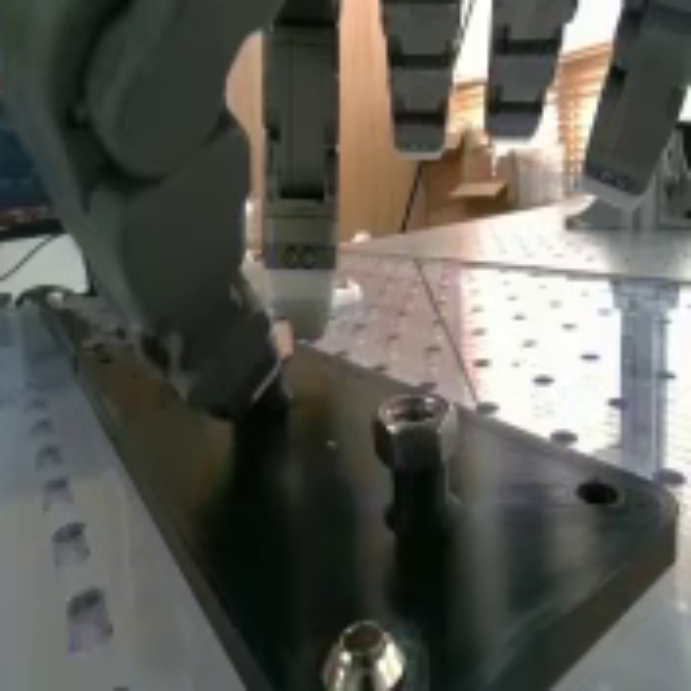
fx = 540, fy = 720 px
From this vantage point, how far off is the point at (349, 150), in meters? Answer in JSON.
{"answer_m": 3.061}

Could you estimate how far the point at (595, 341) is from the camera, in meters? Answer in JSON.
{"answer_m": 0.184}

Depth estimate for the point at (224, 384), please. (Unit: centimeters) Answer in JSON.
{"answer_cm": 12.4}

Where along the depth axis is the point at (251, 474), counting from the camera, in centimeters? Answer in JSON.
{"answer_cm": 11.4}

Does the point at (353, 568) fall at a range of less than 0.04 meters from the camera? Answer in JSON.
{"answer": false}

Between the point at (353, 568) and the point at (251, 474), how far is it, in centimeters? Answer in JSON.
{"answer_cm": 3.8}

